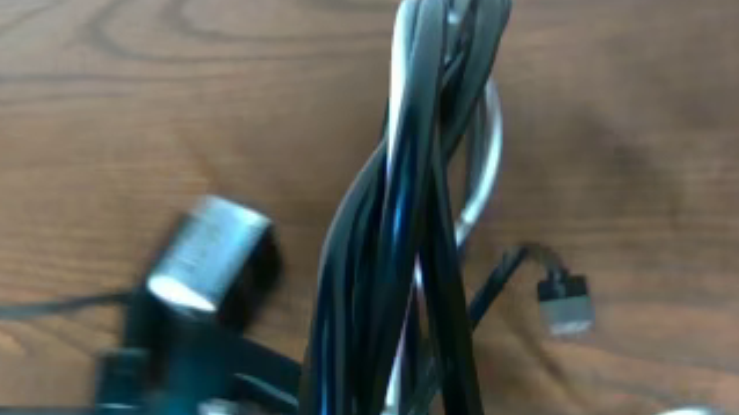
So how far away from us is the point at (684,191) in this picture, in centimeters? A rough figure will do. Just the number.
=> 33
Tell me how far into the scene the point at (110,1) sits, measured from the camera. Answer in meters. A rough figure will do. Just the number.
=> 0.58
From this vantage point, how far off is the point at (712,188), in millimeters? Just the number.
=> 327
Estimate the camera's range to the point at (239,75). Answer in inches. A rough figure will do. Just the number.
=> 19
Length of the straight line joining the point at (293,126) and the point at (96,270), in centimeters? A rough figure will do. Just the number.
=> 18
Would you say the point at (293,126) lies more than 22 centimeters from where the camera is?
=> yes
